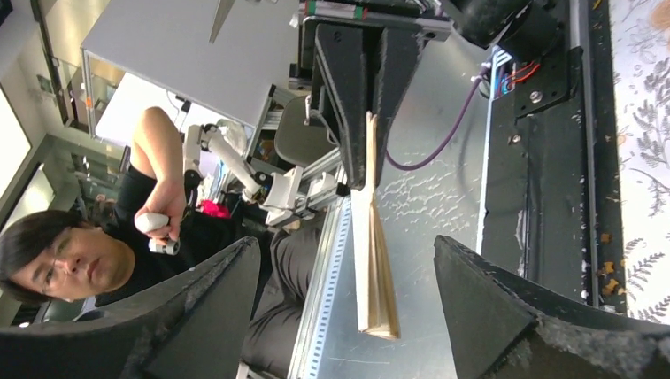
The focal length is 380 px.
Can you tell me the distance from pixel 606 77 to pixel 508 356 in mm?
436

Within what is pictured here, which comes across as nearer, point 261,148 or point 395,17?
point 395,17

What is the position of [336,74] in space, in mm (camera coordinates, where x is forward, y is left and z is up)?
(182, -1, 54)

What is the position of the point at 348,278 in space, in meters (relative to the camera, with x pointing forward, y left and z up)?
(0.699, -0.025, -0.163)

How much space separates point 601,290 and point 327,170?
70.3 cm

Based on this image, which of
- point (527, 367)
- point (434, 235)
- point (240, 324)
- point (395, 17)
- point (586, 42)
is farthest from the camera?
point (434, 235)

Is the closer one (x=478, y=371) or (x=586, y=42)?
(x=478, y=371)

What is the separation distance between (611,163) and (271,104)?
7.293 ft

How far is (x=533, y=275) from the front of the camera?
0.382m

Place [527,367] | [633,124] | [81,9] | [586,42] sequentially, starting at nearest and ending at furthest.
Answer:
1. [527,367]
2. [633,124]
3. [586,42]
4. [81,9]

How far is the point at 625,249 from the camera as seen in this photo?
0.317 metres

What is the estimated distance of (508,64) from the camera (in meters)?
0.532

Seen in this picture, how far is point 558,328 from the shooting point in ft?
0.187

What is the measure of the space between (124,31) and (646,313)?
243.6 centimetres

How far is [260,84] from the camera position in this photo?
2380mm

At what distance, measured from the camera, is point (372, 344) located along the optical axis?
569 mm

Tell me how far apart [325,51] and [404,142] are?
539mm

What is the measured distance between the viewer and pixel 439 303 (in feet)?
1.571

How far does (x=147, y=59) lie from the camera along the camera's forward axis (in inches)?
83.30

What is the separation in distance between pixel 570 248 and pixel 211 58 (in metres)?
2.273

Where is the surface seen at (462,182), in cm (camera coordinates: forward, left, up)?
(52.6, -17.7, 0.9)

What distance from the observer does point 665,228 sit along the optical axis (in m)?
0.298

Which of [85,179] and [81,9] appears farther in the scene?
[85,179]
